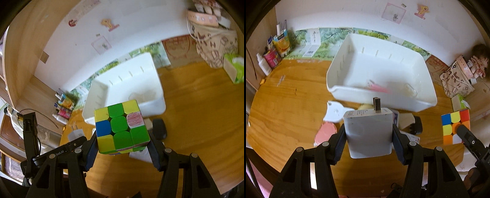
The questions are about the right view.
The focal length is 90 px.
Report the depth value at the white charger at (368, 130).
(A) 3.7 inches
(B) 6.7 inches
A
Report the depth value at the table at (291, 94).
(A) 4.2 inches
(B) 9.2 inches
B
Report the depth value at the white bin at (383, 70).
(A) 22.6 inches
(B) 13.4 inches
B
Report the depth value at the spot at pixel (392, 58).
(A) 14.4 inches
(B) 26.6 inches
A
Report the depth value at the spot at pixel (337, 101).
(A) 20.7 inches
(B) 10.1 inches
B
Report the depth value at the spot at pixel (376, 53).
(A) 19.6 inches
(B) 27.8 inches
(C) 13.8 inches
C
